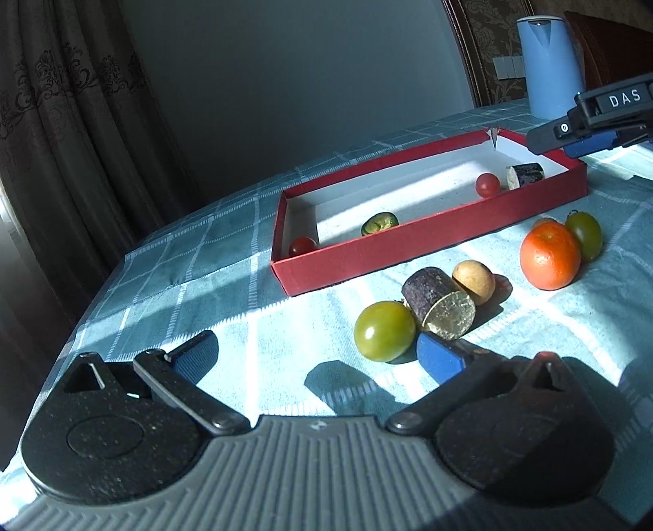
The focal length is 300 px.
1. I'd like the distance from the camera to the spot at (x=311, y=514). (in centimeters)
3.6
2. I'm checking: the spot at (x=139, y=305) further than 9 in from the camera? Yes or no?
yes
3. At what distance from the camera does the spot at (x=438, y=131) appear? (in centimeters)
55.6
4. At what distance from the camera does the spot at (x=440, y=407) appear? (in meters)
0.063
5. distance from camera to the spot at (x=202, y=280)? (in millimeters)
328
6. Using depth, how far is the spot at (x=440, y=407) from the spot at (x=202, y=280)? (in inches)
12.2
